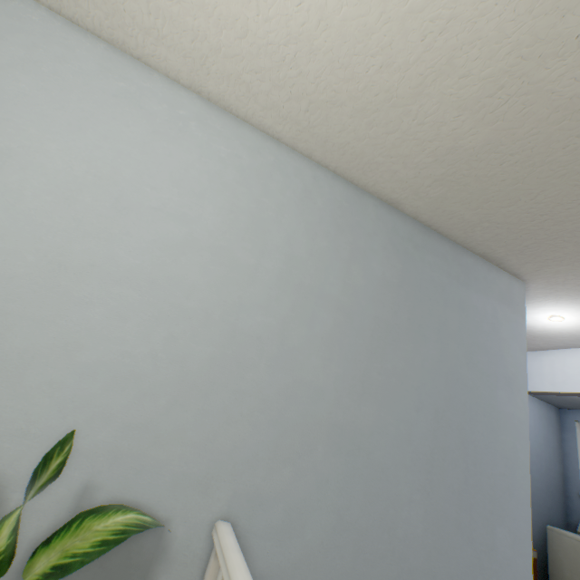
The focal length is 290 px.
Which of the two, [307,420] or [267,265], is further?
[267,265]

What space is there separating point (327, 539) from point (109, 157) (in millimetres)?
1782

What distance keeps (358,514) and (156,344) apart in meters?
1.06

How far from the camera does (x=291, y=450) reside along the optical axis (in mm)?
1164

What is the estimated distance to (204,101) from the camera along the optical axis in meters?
1.48

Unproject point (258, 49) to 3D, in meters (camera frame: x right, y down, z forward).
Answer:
(-0.13, -1.00, 1.21)

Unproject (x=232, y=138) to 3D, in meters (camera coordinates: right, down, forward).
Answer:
(-0.29, -0.78, 1.48)

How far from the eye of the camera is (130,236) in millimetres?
1172

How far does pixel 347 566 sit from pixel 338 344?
0.85m

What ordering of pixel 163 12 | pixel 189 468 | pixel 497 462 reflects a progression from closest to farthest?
pixel 189 468 < pixel 163 12 < pixel 497 462

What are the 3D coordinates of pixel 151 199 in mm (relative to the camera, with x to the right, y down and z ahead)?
(-592, -387, 1243)

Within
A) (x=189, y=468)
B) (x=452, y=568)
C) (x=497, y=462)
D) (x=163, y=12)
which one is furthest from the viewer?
(x=497, y=462)

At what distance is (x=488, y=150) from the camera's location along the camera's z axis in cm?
130

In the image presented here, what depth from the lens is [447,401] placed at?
4.95ft

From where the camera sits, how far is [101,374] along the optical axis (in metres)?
1.01

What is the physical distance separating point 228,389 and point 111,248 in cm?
72

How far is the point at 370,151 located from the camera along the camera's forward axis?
4.86 feet

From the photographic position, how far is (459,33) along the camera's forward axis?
98 centimetres

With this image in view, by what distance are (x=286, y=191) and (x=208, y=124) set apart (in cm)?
51

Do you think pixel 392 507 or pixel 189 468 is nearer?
pixel 189 468

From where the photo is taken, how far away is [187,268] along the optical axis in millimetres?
1216

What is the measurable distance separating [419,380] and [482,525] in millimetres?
715
